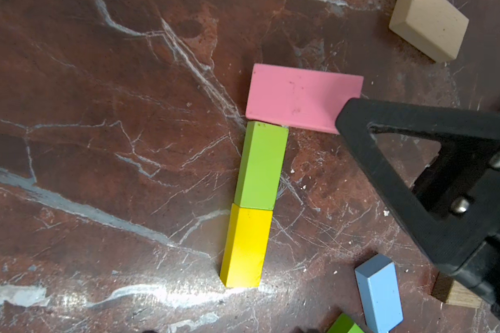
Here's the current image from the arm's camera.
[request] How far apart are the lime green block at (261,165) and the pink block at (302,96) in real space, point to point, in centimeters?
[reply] approx. 4.4 centimeters
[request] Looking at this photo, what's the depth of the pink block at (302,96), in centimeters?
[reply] approx. 15.4 centimeters
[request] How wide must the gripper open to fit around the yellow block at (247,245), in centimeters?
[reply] approx. 2.8 centimeters
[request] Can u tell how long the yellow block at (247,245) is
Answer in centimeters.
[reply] approx. 4.9 centimeters
